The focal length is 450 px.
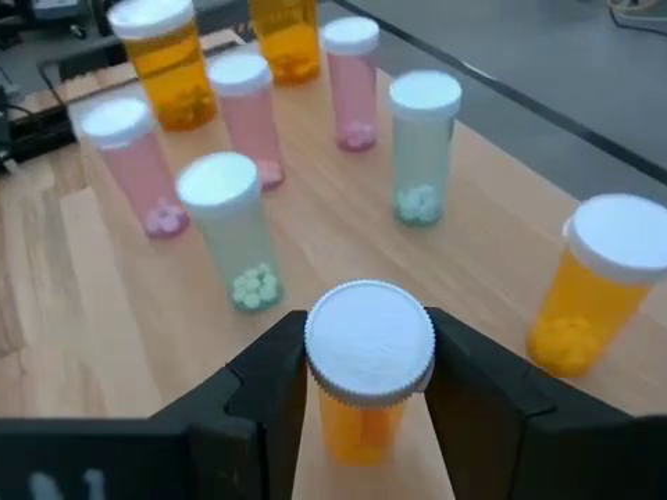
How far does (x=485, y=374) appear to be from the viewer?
7.2 centimetres

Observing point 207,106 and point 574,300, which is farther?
point 207,106

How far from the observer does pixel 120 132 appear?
17.1 cm

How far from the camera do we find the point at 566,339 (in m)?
0.143

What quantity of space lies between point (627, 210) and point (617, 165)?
1.859 metres

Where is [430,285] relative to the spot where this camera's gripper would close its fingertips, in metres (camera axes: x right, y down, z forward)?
(0.031, -0.005, 0.074)

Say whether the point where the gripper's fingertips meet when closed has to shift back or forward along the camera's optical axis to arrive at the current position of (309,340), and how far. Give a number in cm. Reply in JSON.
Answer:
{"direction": "back", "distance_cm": 2.1}

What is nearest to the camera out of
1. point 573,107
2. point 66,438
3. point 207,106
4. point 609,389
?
point 66,438

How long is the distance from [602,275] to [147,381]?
308mm

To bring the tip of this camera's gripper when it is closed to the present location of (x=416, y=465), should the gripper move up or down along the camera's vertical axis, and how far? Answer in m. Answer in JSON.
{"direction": "down", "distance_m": 0.047}

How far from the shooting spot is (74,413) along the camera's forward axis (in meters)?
0.315

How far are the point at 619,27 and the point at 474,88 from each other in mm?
950

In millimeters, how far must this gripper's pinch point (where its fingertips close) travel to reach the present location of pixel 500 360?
39

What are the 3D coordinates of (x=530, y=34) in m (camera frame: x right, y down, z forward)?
(1.042, -1.148, 2.412)

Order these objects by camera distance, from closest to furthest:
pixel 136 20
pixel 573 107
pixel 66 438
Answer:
pixel 66 438 → pixel 136 20 → pixel 573 107

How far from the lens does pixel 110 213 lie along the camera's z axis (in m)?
0.232

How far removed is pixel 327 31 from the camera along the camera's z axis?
0.207 m

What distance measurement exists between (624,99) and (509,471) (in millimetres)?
2341

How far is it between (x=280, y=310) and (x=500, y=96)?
2.149 m

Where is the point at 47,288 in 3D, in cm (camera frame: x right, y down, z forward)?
(-25.8, 3.5, 39.6)

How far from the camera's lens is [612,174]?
1654 millimetres

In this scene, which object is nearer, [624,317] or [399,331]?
[399,331]

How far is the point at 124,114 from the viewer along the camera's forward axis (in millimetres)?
176

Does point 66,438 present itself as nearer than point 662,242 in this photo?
Yes

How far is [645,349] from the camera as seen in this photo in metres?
0.157

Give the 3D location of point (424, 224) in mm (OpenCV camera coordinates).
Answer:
(41, -11, 204)
